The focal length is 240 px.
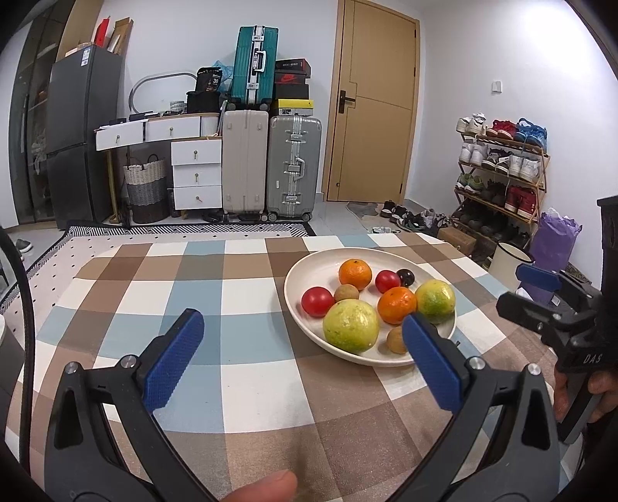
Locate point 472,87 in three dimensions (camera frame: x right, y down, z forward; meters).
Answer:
(1.413, -1.286, 1.269)

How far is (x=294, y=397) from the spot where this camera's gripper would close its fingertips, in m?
0.09

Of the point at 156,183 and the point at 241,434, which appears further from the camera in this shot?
the point at 156,183

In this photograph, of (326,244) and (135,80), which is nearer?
(326,244)

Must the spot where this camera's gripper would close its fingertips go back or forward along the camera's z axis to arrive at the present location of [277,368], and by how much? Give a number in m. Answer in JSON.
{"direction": "forward", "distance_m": 0.051}

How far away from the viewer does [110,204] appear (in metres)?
1.44

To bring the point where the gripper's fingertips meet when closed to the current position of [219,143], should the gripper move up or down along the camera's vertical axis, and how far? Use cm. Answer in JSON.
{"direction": "up", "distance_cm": 66.0}

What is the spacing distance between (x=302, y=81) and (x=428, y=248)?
5.116 feet

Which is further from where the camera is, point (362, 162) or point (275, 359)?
point (362, 162)

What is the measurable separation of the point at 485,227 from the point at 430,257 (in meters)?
1.27

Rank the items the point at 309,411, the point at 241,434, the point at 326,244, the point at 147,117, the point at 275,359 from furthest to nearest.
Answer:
the point at 147,117
the point at 326,244
the point at 275,359
the point at 309,411
the point at 241,434

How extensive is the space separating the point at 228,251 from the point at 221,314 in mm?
135

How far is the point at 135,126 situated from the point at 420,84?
2.59m

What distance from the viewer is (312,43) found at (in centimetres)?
153.1

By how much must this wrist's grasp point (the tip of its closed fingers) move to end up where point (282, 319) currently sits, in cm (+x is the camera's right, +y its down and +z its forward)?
(-2.1, 4.6, 10.6)

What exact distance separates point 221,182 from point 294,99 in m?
0.78

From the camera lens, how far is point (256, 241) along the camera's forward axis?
0.39m

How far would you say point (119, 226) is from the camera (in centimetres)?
136.5

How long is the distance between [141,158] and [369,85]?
2.15 meters

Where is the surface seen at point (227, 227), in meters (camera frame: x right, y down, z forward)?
(-0.491, -0.095, 1.510)

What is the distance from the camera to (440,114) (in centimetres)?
174.2

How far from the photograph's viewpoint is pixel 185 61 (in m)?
1.34

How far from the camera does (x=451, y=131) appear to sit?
1.66 metres

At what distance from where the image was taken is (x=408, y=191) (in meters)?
2.41

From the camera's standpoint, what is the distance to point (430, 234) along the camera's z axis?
1494 mm

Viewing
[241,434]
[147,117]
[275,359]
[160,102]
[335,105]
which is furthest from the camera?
[335,105]

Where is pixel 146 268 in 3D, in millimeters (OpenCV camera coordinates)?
(-222, 38, 284)
